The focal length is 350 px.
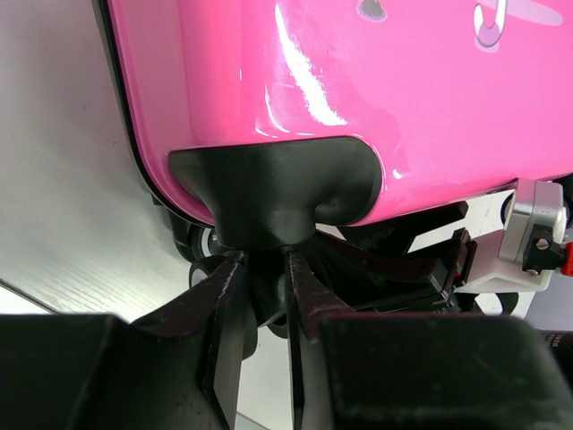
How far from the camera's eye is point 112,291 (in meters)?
0.301

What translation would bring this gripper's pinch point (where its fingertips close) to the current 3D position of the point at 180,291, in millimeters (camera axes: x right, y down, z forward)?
(-89, 53, 184)

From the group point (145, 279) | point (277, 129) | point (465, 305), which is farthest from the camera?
point (145, 279)

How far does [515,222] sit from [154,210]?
0.272m

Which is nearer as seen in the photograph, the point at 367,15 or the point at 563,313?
the point at 367,15

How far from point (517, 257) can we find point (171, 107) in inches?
8.07

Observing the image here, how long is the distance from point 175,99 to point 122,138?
19.8cm

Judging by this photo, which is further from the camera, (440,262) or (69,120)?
(69,120)

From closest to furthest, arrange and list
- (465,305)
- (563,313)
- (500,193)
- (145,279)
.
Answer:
1. (465,305)
2. (145,279)
3. (500,193)
4. (563,313)

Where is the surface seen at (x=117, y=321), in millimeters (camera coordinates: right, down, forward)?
(-16, 10, 35)

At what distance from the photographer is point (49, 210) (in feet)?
0.892

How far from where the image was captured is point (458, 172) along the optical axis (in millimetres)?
182

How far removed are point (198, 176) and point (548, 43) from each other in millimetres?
222

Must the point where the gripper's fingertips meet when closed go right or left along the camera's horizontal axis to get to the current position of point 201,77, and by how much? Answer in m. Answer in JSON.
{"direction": "left", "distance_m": 0.020}

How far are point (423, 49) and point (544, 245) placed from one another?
0.128 meters

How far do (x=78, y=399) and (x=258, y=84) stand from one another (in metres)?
0.105

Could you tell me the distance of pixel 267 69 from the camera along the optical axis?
11.5 centimetres

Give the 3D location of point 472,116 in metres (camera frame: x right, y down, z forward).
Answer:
(0.099, -0.053, 0.179)

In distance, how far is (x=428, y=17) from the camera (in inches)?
5.89

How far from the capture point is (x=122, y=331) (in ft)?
0.114

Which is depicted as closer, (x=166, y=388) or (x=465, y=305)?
(x=166, y=388)

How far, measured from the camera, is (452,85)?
0.166 metres

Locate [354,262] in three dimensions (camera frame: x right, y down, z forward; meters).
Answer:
(0.048, 0.028, 0.227)

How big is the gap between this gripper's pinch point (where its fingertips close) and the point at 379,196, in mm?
56

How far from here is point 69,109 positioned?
10.79 inches

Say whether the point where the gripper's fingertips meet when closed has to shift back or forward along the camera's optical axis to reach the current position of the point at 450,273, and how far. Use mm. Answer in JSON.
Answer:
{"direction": "forward", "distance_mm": 64}

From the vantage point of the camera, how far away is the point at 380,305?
8.72 inches
